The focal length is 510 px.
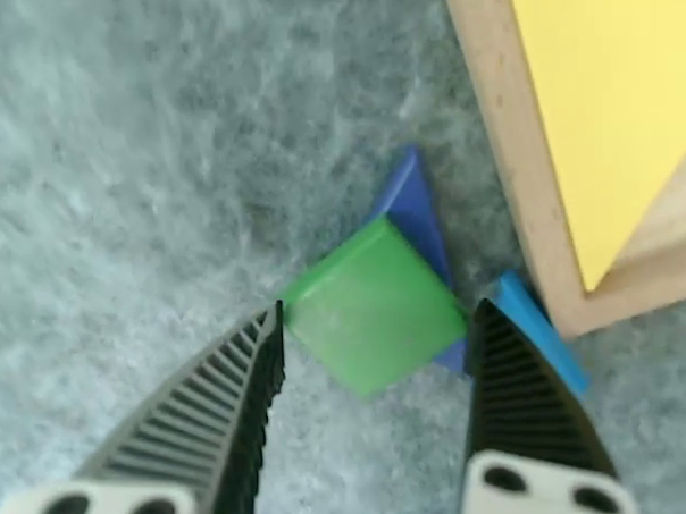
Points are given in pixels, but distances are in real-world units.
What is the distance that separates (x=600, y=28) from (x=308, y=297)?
83mm

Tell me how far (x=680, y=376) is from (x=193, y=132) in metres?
0.15

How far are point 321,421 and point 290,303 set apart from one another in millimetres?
54

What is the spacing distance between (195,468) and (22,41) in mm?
96

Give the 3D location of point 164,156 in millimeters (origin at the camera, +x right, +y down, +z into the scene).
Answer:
(-42, -24, 121)

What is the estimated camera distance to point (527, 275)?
138 mm

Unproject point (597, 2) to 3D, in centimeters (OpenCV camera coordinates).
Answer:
(5.1, -5.1, 10.3)

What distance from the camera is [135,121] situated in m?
0.12

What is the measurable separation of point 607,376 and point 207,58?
0.458 ft

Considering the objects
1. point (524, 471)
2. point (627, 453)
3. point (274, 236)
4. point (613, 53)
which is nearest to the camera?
point (524, 471)

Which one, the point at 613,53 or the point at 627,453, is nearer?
the point at 613,53

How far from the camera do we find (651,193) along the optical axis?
0.396 ft

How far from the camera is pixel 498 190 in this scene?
0.418 feet

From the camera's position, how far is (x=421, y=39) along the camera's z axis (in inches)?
4.42

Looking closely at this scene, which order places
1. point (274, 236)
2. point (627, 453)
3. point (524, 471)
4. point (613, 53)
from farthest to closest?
1. point (627, 453)
2. point (274, 236)
3. point (613, 53)
4. point (524, 471)

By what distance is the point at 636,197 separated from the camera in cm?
12.1

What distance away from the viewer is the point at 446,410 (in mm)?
156

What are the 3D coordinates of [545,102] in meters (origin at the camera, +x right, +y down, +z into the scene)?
(0.044, -0.033, 0.111)

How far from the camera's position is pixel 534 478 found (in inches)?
2.91

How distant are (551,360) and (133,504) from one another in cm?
10.3

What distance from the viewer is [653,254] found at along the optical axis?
134 mm

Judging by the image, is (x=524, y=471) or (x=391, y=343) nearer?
(x=524, y=471)

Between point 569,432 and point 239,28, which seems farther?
point 239,28
